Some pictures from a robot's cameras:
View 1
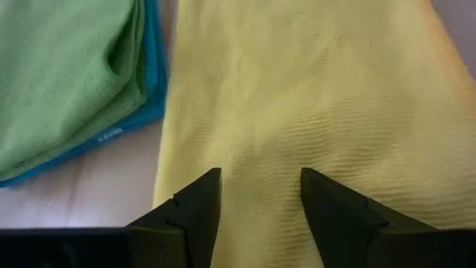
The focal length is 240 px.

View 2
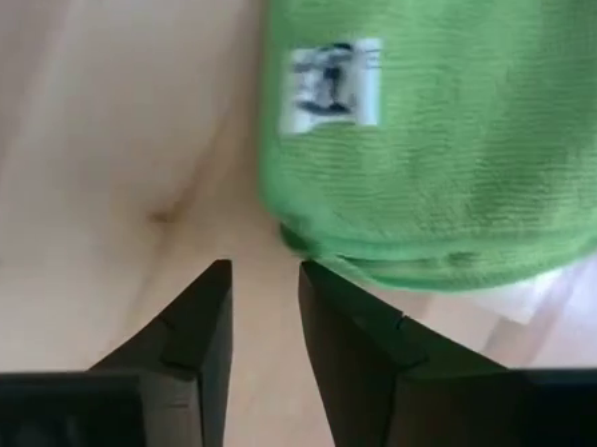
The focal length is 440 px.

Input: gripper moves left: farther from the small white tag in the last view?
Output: Yes
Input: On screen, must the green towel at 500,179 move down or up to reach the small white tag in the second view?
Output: Up
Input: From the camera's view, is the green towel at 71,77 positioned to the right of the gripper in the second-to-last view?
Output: No
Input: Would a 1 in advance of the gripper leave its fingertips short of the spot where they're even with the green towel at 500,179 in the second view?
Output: No
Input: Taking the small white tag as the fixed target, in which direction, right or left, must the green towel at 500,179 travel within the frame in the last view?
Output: Left
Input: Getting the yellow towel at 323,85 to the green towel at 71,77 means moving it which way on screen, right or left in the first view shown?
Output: Left
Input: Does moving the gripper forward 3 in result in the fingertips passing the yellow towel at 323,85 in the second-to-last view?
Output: Yes
